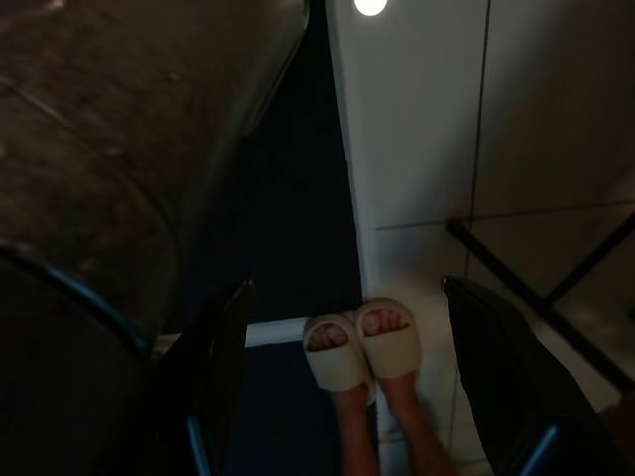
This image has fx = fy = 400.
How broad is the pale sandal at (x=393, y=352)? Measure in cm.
9 centimetres
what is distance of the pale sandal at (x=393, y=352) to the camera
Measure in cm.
67 centimetres
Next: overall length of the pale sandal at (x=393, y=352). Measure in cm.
13 centimetres
